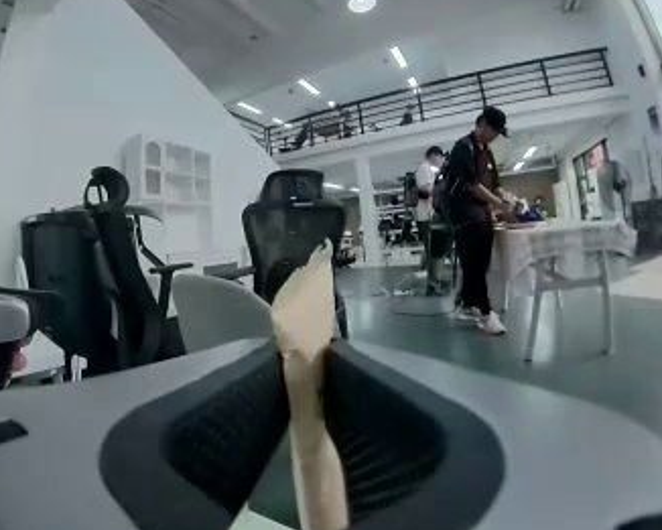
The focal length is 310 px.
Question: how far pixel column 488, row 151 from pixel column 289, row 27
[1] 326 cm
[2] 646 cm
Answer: 2

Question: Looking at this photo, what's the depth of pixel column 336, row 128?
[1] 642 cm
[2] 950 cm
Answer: 1

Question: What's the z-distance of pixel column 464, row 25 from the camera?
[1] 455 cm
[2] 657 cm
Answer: 1

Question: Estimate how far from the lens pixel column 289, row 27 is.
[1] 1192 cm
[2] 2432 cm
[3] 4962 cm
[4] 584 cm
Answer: 4

